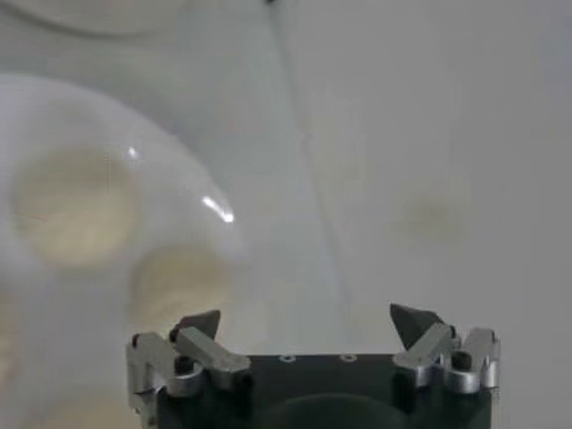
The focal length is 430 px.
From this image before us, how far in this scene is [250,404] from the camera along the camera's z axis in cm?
13.8

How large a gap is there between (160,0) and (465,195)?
0.367m

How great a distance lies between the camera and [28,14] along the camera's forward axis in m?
0.310

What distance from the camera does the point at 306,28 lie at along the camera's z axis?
0.596 m

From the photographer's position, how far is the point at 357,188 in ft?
1.769

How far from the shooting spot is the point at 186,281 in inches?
13.57

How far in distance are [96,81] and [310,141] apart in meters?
0.270

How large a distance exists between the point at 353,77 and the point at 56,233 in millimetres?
403

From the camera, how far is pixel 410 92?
1.635 ft

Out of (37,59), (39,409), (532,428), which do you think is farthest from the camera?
(532,428)

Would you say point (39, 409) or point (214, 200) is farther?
point (214, 200)

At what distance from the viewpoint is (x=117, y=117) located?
316 mm

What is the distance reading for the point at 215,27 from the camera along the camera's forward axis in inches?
18.11

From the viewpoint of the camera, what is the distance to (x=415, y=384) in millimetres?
148

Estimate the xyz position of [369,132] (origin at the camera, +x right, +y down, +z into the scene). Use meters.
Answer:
(0.104, -0.102, 0.530)

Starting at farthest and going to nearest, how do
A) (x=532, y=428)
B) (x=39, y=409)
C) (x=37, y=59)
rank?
(x=532, y=428)
(x=37, y=59)
(x=39, y=409)

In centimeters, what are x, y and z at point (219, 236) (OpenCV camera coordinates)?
(-5.8, 1.9, 37.3)

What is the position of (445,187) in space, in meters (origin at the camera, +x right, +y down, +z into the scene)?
(0.179, -0.030, 0.471)

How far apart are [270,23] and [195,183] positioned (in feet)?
0.942

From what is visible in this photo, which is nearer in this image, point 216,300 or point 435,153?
point 216,300

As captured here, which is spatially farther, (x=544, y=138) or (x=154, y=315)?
(x=544, y=138)

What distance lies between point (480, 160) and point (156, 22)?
1.160ft

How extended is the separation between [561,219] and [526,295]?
81 mm
